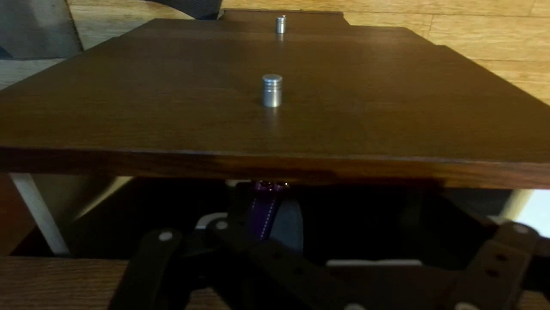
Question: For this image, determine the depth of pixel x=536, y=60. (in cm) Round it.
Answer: I'd estimate 110 centimeters.

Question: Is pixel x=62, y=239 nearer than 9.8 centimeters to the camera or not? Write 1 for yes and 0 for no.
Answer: 0

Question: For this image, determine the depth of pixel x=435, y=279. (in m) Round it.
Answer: About 0.09 meters.

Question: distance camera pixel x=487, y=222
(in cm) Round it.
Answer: The camera is 12 centimeters from pixel x=487, y=222.

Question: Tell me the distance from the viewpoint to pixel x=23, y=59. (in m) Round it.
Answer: Somewhere near 1.14 meters.

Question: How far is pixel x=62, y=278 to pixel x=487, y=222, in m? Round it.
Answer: Around 0.21 meters.

